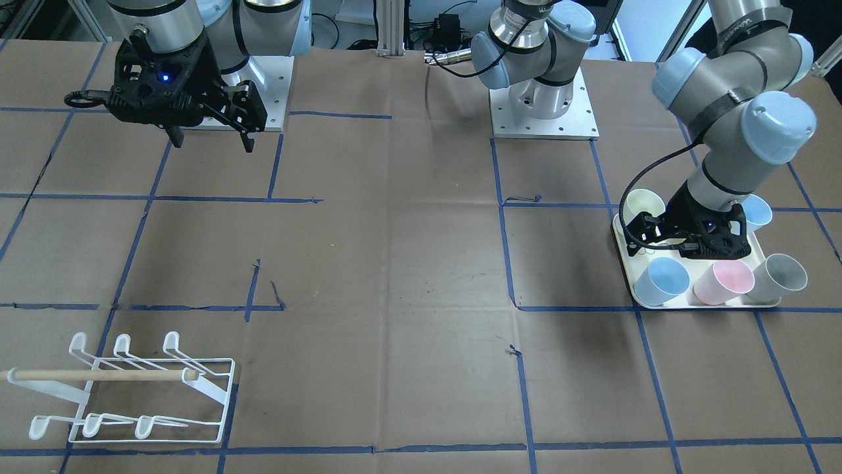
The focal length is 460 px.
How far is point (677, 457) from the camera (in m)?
0.750
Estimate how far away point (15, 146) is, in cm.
99.4
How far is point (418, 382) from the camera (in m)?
0.791
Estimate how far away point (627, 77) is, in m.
1.210
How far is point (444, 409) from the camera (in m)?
0.770
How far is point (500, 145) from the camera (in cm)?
106.7
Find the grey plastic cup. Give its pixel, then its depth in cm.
(781, 274), 87.9 cm
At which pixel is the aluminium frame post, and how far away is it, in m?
(390, 13), 1.090 m
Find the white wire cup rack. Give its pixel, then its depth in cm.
(163, 412), 74.5 cm
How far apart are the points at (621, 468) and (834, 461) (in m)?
0.360
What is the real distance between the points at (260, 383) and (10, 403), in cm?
39.3
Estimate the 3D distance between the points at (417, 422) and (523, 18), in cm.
73.1
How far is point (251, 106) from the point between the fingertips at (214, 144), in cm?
11.0
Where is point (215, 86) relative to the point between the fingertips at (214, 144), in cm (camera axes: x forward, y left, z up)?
-9.9, -4.6, 4.4
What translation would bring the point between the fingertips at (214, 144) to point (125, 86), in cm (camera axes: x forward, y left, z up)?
-17.7, 0.4, 1.8
